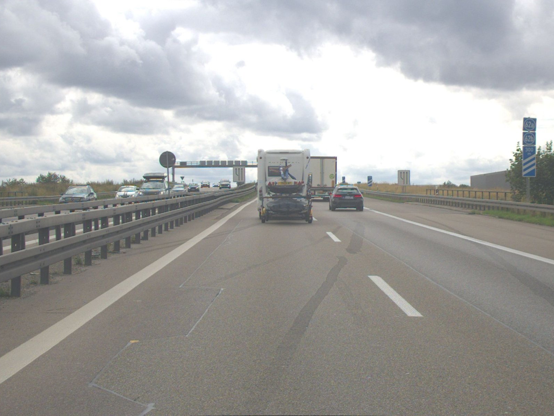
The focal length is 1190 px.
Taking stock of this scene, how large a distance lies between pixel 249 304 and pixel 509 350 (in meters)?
4.60

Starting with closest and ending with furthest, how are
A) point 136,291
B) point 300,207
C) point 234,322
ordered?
point 234,322, point 136,291, point 300,207

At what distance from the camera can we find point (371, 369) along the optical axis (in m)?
9.67

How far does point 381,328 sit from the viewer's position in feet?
40.1

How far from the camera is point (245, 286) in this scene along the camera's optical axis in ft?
57.0

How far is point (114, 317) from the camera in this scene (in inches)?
527

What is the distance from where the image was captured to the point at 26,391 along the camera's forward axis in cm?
868

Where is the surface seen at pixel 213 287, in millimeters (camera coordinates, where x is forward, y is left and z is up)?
(17067, 912, -1130)

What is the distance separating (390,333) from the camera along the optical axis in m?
11.9

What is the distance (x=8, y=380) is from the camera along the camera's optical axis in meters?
9.10

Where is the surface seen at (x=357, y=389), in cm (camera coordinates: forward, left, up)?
(879, -60, -134)

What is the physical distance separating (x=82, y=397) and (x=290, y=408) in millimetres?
1460

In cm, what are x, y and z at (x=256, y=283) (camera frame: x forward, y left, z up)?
(1783, 31, -112)

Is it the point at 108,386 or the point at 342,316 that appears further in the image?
the point at 342,316

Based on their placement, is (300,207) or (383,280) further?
(300,207)

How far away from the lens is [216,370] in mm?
9631

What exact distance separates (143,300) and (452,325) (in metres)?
4.49

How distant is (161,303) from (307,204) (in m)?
27.3

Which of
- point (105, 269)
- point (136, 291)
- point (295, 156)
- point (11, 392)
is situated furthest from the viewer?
point (295, 156)

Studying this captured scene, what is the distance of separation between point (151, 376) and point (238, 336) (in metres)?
2.47

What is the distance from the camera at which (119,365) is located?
9.84 m

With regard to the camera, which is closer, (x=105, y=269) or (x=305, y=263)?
(x=105, y=269)

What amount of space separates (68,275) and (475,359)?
10.5 meters
